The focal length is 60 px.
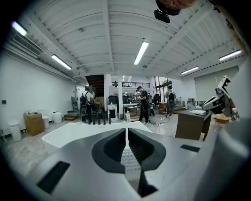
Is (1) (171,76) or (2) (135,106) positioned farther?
(1) (171,76)

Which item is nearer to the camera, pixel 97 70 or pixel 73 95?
pixel 97 70

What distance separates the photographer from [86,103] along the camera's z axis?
2.169 meters

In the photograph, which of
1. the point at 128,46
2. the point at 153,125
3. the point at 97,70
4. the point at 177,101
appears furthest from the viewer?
the point at 177,101

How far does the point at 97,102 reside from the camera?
3.080 meters

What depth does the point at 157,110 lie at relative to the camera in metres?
3.683

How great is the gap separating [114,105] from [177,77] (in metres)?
5.366

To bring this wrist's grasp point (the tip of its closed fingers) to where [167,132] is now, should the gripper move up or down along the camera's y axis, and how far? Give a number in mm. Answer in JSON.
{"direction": "down", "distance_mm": 918}

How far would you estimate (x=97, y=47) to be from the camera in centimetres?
153.1

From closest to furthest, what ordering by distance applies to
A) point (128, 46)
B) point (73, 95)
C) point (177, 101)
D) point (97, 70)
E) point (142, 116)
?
point (128, 46), point (142, 116), point (97, 70), point (73, 95), point (177, 101)

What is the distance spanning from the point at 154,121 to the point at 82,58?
4.216 meters

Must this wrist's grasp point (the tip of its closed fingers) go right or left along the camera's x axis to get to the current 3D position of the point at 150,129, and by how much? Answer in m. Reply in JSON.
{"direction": "right", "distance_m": 0.777}

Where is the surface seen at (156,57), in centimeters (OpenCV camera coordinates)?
(125.8, -177.7, 199.8)

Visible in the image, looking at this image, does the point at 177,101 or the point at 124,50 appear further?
the point at 177,101

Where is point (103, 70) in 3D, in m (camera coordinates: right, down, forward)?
(-1.291, -1.646, 3.060)

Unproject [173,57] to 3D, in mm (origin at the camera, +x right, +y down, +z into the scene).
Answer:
(2122, -1891, 1882)

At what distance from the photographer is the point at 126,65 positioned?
287.7cm

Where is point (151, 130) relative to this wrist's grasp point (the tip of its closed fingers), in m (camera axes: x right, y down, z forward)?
(0.808, 0.920, 1.580)

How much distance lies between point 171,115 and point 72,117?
18.772ft

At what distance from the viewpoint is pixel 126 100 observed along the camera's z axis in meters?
3.376

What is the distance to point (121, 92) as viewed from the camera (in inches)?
126.04

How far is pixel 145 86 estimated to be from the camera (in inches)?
203.63

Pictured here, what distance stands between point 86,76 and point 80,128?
12.167ft

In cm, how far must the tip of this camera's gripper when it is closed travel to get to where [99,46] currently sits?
249.8

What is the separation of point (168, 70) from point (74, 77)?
610.2cm

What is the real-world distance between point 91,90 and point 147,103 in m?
3.162

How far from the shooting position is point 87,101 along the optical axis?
2215 mm
